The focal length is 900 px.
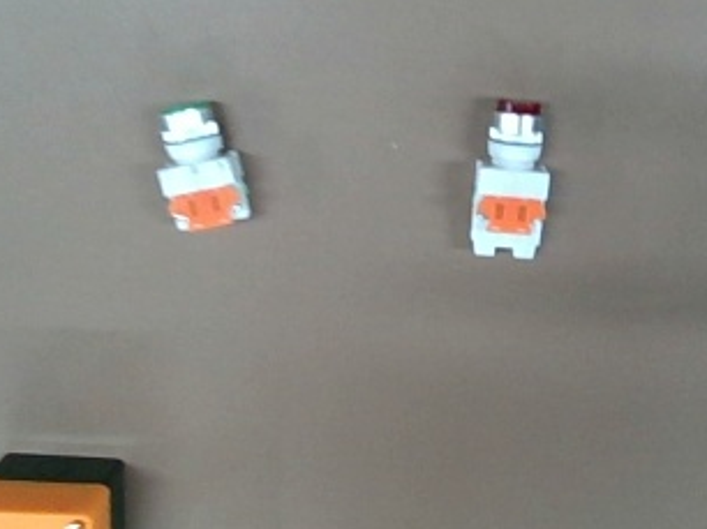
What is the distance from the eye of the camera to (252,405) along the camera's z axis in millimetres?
533

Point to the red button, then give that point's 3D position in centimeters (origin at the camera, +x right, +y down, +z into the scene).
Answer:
(511, 179), at (8.3, -4.4, 46.1)

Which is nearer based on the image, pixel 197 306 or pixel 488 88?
pixel 488 88

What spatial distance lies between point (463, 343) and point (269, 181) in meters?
0.143

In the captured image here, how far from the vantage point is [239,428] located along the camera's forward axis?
1.765ft

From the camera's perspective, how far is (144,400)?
1.755 ft

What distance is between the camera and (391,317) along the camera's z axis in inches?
20.29

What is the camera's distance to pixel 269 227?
0.503m

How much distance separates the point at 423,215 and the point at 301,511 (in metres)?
0.200

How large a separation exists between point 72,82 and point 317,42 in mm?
129

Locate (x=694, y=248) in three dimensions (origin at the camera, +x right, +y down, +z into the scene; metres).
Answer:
(0.196, -0.009, 0.497)

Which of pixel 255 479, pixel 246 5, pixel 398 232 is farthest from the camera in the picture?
pixel 255 479

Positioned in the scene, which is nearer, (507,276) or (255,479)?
(507,276)

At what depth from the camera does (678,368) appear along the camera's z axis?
518 mm

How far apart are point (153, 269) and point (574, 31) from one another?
263 millimetres

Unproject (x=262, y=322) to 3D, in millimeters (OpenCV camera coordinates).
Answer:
(-51, 33, 518)

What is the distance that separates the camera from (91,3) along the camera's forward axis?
473mm

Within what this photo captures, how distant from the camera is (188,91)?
0.483 m
